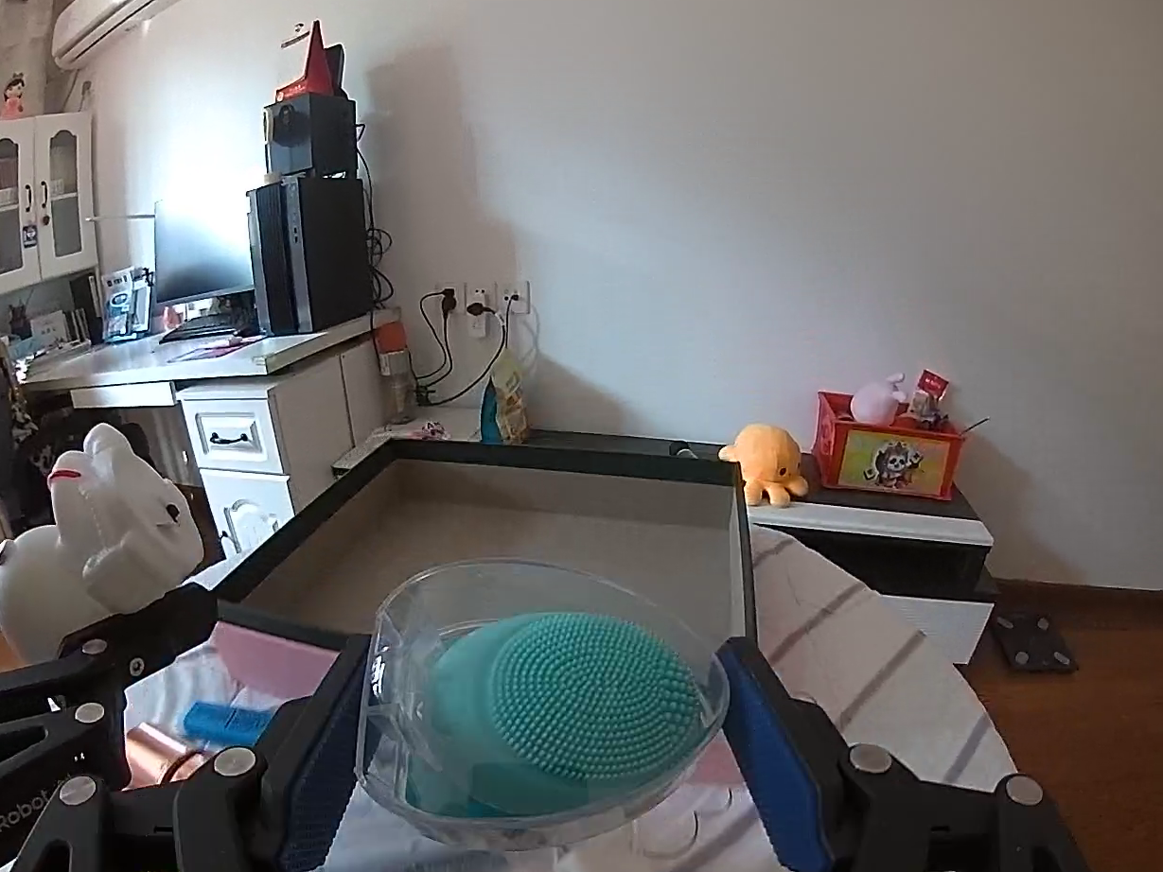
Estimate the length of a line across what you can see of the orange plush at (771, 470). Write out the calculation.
Actual span ~ 18.4 cm
Edge pixels: (744, 426), (791, 503)
Span in pixels = sqrt((791 - 744)**2 + (503 - 426)**2) = 90 px
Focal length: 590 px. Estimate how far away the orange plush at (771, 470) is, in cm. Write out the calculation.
Depth = focal length * actual span / span in pixels = 590 * 18.4 / 90 = 120.6 cm
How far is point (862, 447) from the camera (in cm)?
111.9
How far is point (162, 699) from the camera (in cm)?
26.7
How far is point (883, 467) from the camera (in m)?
1.120
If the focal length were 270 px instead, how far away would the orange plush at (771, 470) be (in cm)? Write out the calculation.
Depth = focal length * actual span / span in pixels = 270 * 18.4 / 90 = 55.2 cm
